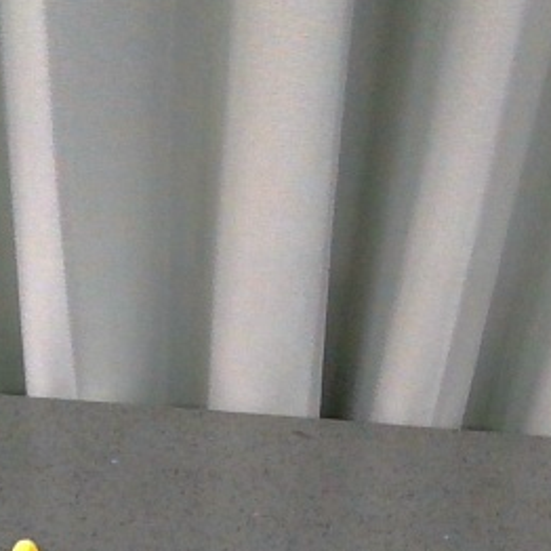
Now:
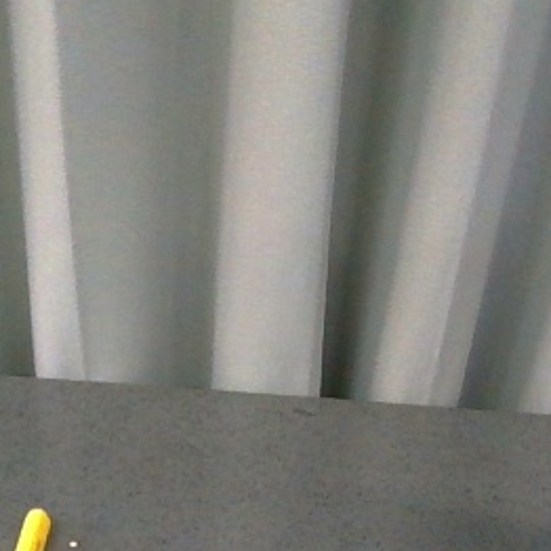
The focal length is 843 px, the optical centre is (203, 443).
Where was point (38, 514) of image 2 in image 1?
[27, 545]
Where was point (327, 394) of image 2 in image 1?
[326, 414]
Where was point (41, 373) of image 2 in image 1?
[32, 392]
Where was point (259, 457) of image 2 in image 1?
[257, 482]
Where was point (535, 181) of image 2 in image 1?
[543, 197]
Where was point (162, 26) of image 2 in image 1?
[158, 35]
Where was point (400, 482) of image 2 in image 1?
[403, 509]
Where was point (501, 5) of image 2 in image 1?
[511, 15]
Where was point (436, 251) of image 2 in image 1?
[441, 269]
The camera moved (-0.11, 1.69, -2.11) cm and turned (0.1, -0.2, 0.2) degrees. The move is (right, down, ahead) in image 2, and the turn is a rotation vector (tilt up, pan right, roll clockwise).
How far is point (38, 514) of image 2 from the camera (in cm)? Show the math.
In image 1: (27, 545)
Lens distortion: small
With the camera's turn undone = (27, 545) rotated by (-0.1, 0.2, -0.2) degrees = (30, 547)
Shift in y = 547 − 514 = 33 px
Pixels from centre = 547 − 443 = 104 px
Depth = (focal length × move down − pixels from centre × move ahead) ÷ shift = (843 × 1.69 − 104 × (-2.11)) ÷ 33 = (1424.67 − (-219.44)) ÷ 33 = 1644.11 ÷ 33 = 49.8 cm
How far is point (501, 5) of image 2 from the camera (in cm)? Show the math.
In image 1: (511, 15)
Lens distortion: too large to triangulate
Estimated depth ≈ 51.0 cm
